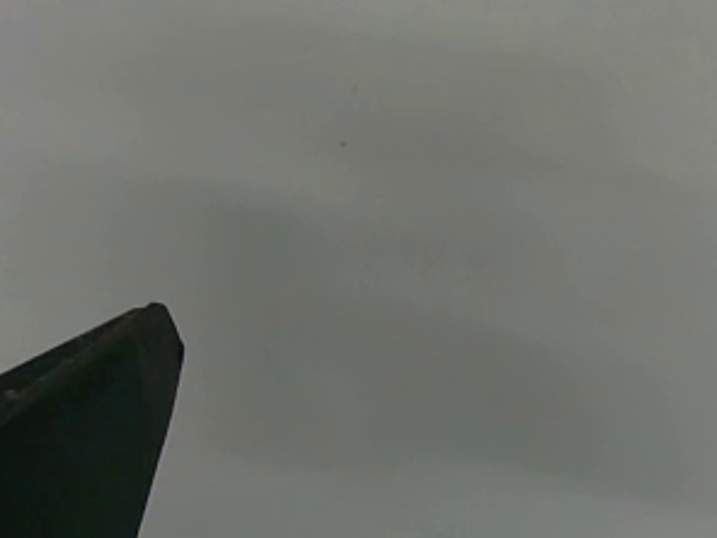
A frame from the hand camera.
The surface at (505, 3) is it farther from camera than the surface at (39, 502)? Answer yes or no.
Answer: yes
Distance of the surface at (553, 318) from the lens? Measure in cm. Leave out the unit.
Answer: 25.9
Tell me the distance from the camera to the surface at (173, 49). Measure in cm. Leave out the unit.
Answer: 30.4
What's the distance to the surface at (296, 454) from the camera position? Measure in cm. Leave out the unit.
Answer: 29.3
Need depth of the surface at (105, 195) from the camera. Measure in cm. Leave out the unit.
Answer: 31.6
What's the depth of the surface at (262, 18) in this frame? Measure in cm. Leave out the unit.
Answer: 29.0
